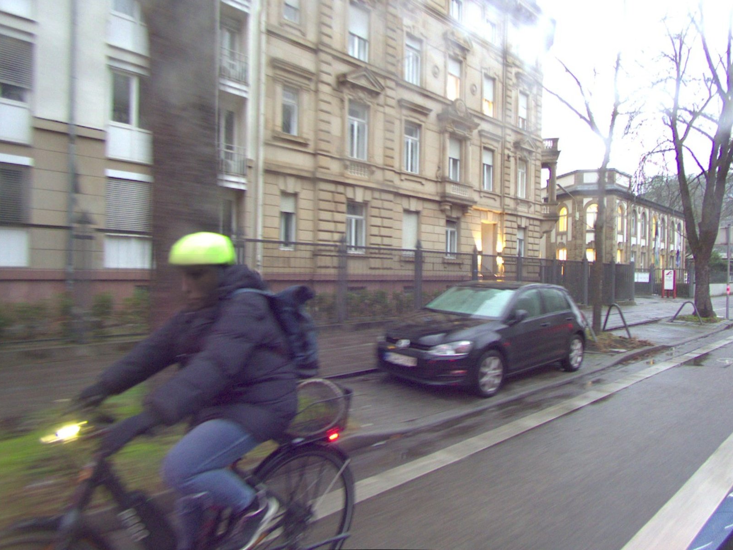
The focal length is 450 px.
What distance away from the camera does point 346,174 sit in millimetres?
17636

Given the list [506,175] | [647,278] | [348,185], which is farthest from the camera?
[647,278]

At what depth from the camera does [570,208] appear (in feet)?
122

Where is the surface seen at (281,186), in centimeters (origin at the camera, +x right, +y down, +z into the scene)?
(-297, -300, 1604)

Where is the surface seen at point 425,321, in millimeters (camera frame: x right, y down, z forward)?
(794, 593, 6078)

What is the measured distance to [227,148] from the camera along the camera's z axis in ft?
13.3

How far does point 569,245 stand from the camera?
122 ft

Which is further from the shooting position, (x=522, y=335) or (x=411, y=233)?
(x=411, y=233)

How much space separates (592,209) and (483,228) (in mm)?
15602

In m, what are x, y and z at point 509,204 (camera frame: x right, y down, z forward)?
(7.99, -3.78, 25.14)

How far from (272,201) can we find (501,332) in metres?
11.5

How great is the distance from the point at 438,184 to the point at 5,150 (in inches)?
627

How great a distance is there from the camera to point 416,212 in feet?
68.3

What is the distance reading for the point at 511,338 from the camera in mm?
6025

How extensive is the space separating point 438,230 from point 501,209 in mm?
5253

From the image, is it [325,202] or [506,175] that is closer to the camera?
[325,202]

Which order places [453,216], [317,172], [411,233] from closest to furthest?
[317,172], [411,233], [453,216]

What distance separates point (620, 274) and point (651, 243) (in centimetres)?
2419

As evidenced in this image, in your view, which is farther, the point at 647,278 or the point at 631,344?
the point at 647,278

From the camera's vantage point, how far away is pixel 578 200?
118 ft

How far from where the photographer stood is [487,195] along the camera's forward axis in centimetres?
2403

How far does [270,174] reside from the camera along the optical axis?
15750 millimetres

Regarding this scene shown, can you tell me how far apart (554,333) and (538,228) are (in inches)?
860
